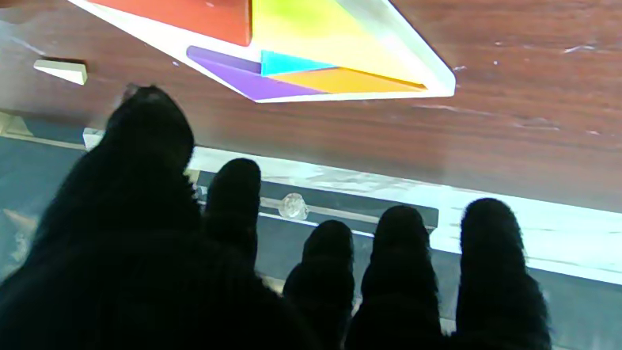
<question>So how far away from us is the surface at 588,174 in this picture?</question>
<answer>36 centimetres.</answer>
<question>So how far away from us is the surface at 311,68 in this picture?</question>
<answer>24 centimetres.</answer>
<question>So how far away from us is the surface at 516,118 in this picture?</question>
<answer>28 centimetres.</answer>
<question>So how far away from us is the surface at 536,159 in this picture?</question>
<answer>35 centimetres.</answer>
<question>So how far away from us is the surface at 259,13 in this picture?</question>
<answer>19 centimetres.</answer>
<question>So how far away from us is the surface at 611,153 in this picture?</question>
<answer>31 centimetres.</answer>
